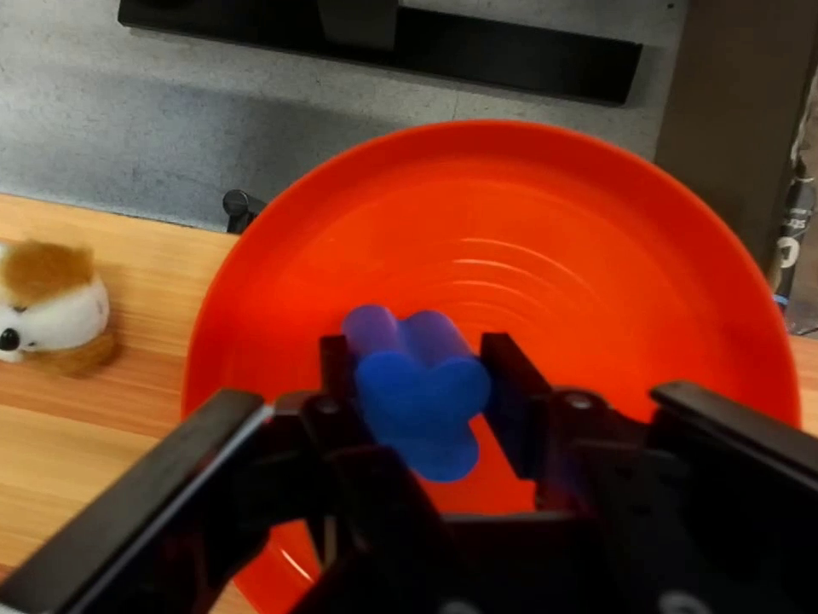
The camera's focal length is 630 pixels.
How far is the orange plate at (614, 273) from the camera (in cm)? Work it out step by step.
True size ≈ 15.3 cm
Edges: (222, 265), (761, 276)
Size in the image = √((761 − 222)² + (276 − 265)²) = 539 px
Distance from the camera = focal length × true size ÷ size in the image = 630 × 15.3 ÷ 539 = 17.9 cm
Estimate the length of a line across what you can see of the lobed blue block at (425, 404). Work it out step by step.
True size ≈ 4.7 cm
Edges: (409, 316), (440, 482)
Size in the image = √((440 − 409)² + (482 − 316)²) = 169 px
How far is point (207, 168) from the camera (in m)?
0.75
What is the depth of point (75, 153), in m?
0.77
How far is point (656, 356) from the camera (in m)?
0.19
